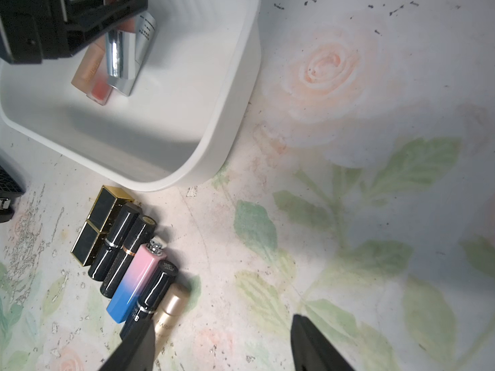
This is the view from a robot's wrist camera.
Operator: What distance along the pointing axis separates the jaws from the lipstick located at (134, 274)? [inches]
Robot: 3.5
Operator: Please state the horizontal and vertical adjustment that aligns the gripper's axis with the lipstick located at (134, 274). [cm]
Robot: 7.4 left; 5.8 down
